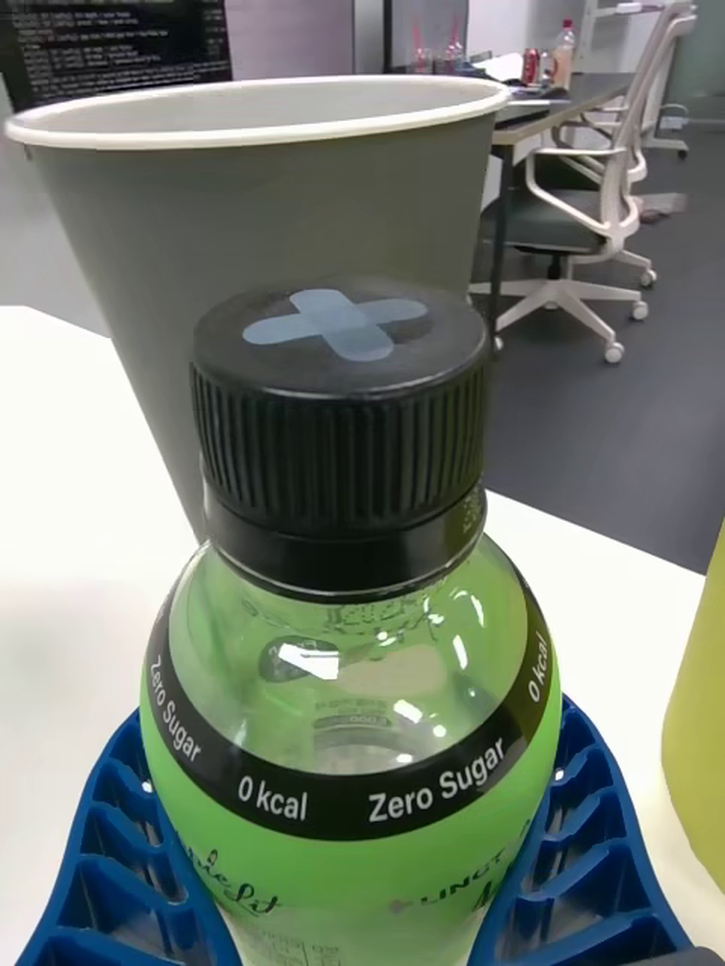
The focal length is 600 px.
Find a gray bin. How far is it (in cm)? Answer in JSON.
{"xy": [180, 227], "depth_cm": 20.2}
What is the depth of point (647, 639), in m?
0.302
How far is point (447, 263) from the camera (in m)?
0.244
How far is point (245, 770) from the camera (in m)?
0.078
